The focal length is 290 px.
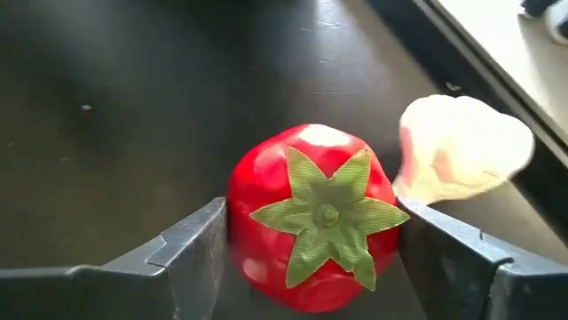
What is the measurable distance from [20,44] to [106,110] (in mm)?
67

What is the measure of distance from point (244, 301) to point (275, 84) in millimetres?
119

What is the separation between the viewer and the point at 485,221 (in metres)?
0.160

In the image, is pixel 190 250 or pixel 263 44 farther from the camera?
pixel 263 44

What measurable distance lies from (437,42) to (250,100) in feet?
0.444

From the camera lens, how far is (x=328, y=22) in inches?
7.88

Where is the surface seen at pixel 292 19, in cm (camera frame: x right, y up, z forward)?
(0.2, 9.7, 19.7)

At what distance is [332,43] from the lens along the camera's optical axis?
7.62 inches

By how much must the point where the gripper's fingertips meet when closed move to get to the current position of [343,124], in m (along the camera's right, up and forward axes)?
(0.021, 0.040, 0.061)

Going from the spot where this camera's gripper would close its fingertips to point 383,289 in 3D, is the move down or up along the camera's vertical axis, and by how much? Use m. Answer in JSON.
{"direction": "down", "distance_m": 0.043}

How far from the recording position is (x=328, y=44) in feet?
0.631

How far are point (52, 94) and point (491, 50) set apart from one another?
10.64 inches

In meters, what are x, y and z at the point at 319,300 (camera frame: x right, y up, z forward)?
(0.010, -0.043, 0.090)

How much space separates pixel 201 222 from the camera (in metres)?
0.081

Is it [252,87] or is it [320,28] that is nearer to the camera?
[252,87]

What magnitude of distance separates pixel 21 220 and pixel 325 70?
17.5 centimetres

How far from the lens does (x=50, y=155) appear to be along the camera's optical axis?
141 millimetres

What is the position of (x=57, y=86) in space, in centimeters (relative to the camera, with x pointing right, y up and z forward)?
(-12.6, 4.1, 15.5)

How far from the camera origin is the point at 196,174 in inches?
5.81

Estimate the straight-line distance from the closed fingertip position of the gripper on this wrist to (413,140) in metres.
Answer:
0.065

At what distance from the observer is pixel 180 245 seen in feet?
0.221

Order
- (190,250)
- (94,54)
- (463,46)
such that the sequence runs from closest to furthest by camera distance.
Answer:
(190,250), (94,54), (463,46)

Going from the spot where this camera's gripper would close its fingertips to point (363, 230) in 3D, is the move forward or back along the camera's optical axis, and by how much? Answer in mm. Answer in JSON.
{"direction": "back", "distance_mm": 24}

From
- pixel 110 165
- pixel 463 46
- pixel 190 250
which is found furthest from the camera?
pixel 463 46

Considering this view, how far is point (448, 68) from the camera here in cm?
19.4

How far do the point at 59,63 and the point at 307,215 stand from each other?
170mm
